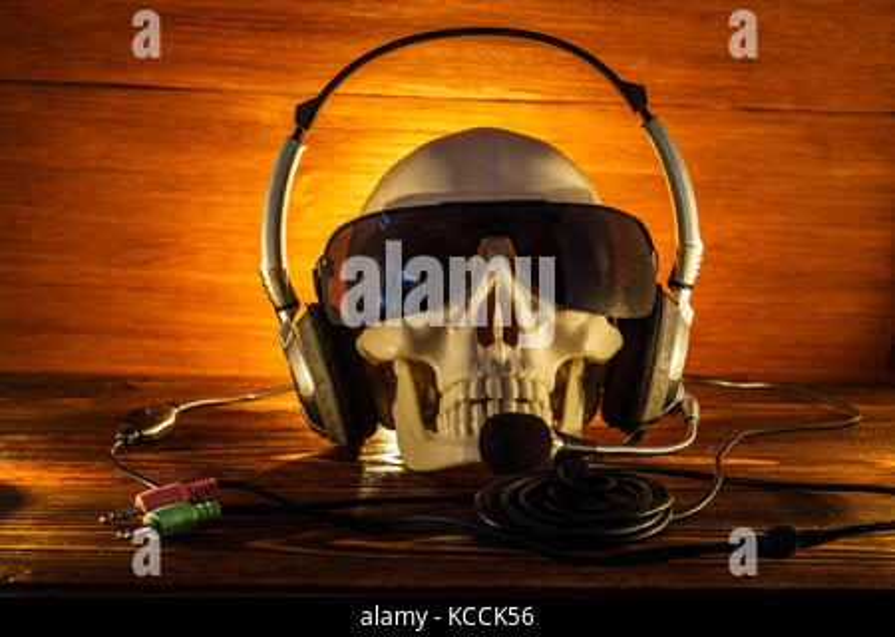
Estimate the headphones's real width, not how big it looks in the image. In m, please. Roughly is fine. About 0.19 m.
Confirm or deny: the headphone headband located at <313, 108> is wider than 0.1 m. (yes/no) Yes.
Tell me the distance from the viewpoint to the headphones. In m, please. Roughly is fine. About 0.50 m.
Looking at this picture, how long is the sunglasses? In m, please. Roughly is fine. About 0.14 m.
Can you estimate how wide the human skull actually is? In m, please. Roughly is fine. About 0.11 m.
